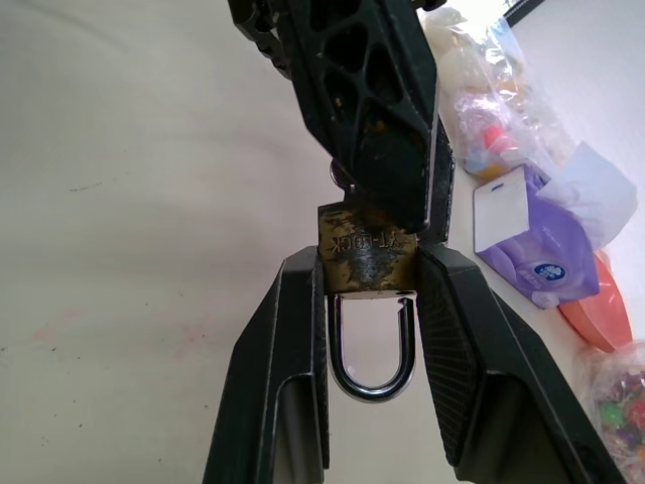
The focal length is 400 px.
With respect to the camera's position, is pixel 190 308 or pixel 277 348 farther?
pixel 190 308

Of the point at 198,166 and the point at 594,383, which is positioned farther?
the point at 594,383

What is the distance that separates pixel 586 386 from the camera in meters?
0.373

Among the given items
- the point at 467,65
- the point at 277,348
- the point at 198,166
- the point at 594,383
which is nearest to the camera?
the point at 277,348

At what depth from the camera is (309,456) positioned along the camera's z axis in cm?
6.5

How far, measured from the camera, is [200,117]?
9.33 inches

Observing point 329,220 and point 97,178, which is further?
point 97,178

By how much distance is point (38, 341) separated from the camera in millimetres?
140

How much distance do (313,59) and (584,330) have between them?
46.8 cm

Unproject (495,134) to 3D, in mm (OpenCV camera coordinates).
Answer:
(193, -116, 428)

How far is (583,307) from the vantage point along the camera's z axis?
16.71 inches

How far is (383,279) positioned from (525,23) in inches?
35.48

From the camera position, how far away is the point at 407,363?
92 mm

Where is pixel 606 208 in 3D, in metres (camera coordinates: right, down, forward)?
(0.284, -0.032, 0.385)

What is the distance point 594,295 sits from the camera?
1.312 ft

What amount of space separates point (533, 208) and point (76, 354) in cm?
37.6

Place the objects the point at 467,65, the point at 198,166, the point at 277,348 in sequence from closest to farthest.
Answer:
1. the point at 277,348
2. the point at 198,166
3. the point at 467,65

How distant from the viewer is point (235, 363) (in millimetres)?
63

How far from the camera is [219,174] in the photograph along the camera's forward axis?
22.7 cm

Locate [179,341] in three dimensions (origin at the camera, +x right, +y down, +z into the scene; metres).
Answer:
(-0.060, 0.044, 0.174)

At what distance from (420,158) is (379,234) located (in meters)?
0.019

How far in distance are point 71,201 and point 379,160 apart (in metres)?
0.143

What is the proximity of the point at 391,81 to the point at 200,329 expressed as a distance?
0.145 meters
